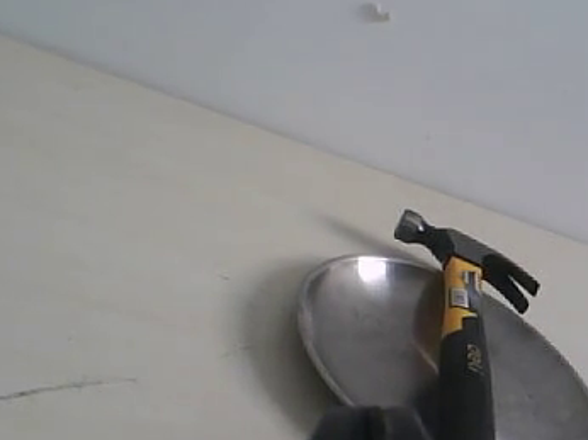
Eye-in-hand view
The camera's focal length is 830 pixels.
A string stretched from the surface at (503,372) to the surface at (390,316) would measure 79 mm.
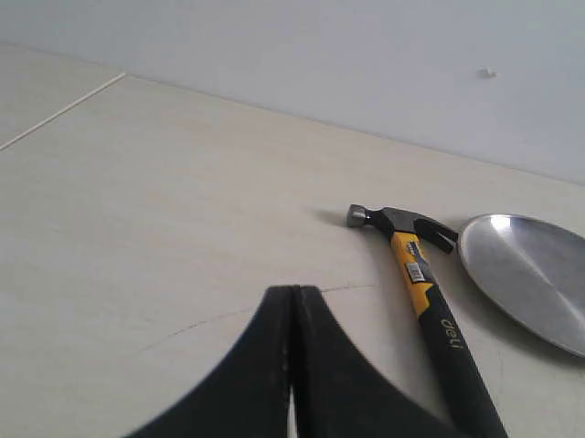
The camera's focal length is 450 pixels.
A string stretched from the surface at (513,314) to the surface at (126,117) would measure 484 mm.
